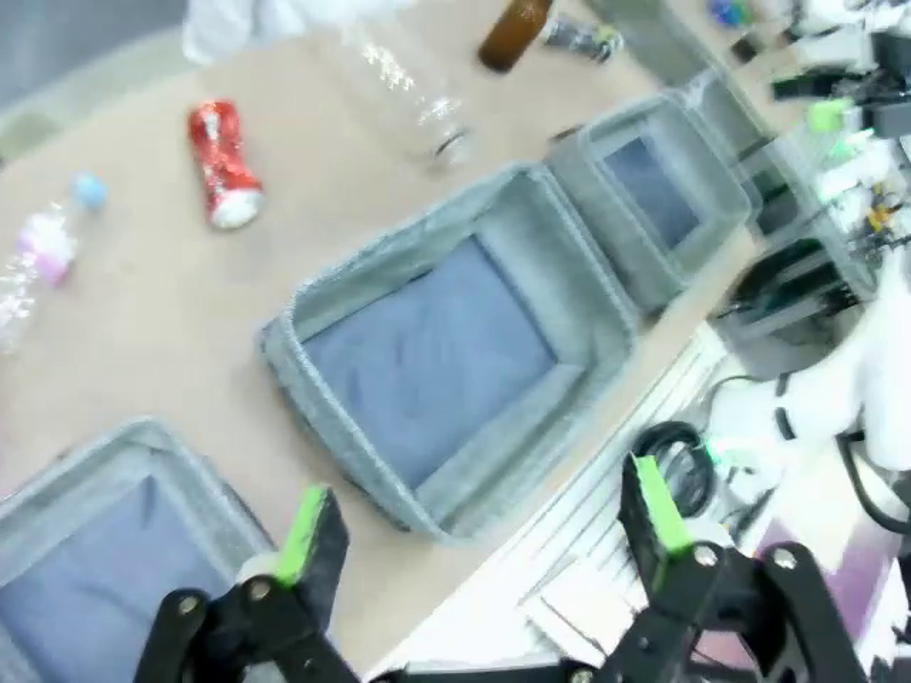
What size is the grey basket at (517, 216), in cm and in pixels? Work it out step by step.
True span ~ 22.0 cm
Opposite edges: (388, 235), (539, 481)
Span in pixels = sqrt((539 - 388)**2 + (481 - 235)**2) = 289 px
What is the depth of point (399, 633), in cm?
40.3
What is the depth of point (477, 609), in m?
0.578
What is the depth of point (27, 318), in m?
0.336
